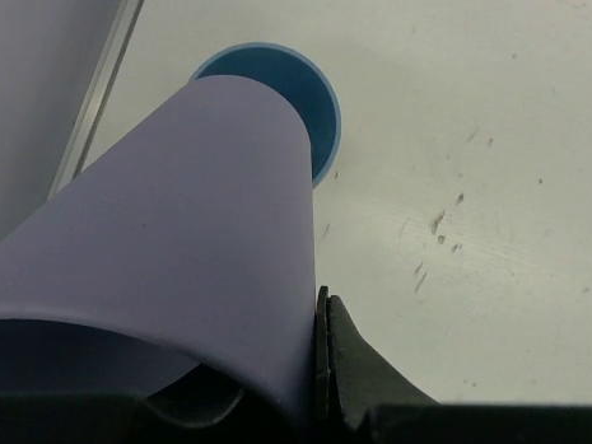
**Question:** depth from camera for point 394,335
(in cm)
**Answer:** 41.9 cm from the camera.

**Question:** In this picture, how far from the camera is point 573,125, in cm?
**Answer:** Maybe 40.6 cm.

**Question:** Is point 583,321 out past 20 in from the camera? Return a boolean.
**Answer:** False

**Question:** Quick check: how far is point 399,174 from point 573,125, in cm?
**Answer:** I'd say 15.5 cm.

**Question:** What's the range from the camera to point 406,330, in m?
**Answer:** 0.418 m, roughly.

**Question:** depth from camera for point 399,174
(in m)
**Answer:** That's 0.415 m.

